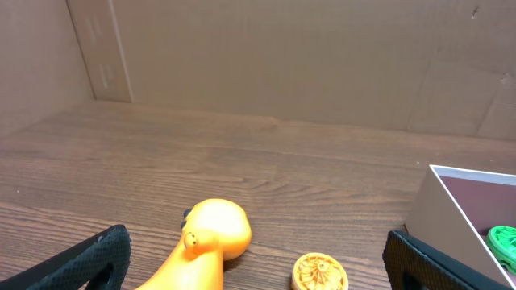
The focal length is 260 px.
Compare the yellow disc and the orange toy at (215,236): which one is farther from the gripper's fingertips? The yellow disc
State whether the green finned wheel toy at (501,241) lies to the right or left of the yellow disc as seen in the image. Right
